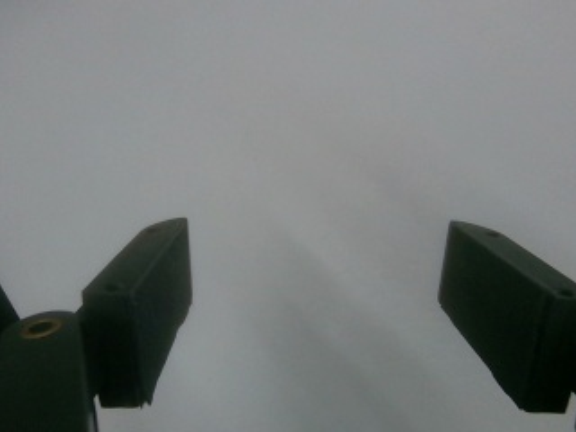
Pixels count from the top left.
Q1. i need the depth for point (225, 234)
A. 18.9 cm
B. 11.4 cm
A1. A

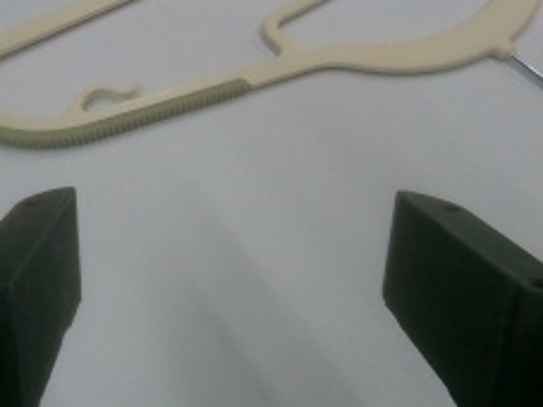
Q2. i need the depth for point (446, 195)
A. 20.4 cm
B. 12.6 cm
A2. A

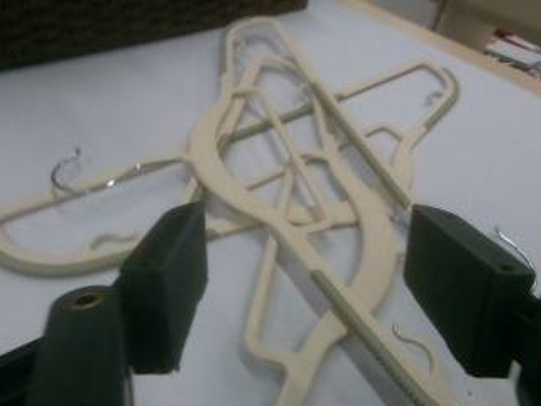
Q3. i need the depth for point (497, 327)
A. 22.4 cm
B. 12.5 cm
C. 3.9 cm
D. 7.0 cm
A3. D

